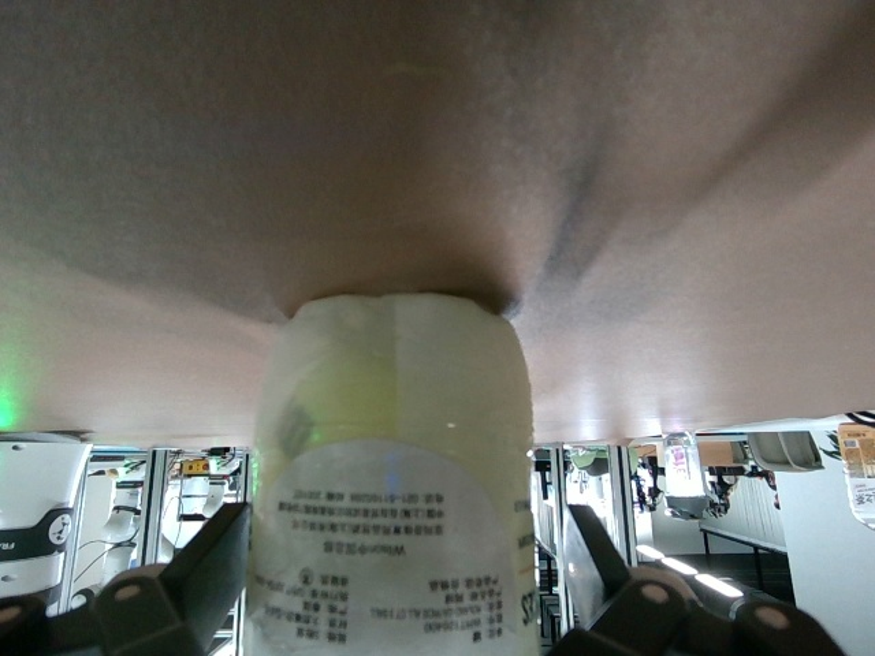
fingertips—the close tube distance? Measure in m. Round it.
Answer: 0.07 meters in a straight line.
